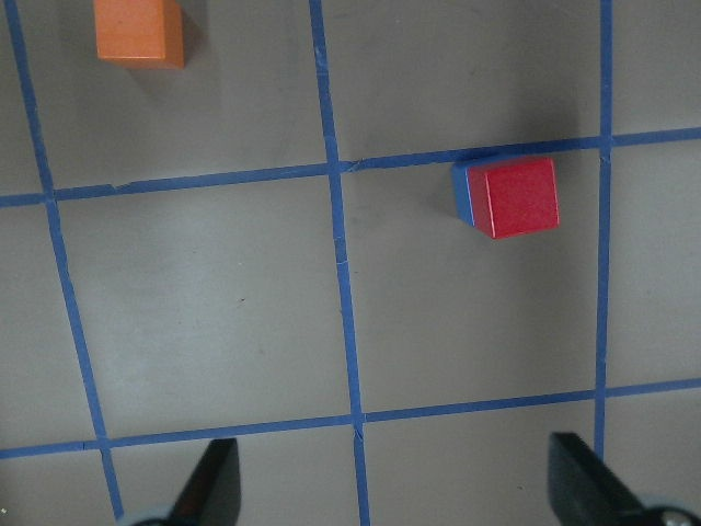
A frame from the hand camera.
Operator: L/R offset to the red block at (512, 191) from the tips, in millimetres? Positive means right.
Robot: 97
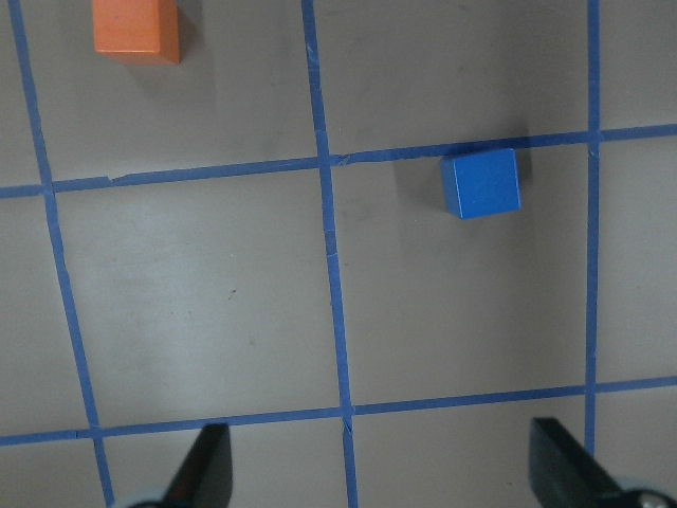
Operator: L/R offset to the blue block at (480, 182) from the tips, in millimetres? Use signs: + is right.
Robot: 98
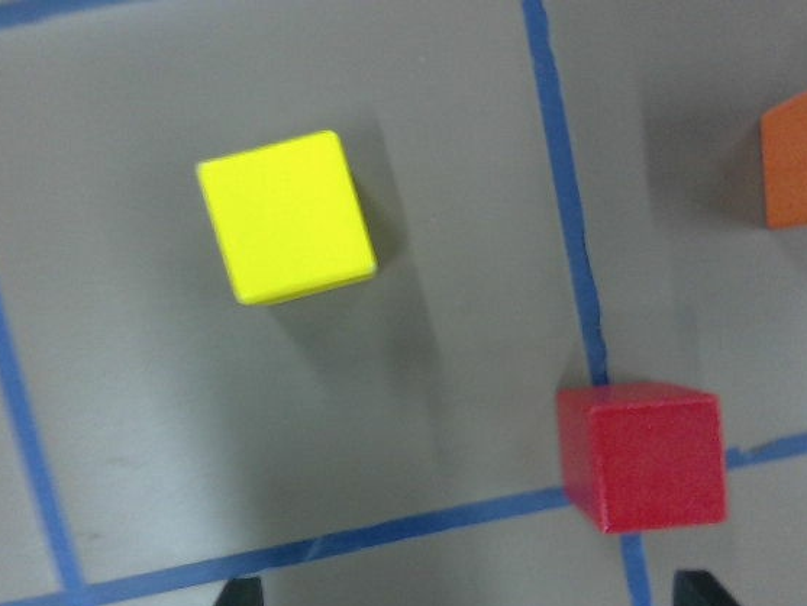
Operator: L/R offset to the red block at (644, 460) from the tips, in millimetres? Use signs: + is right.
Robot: 75
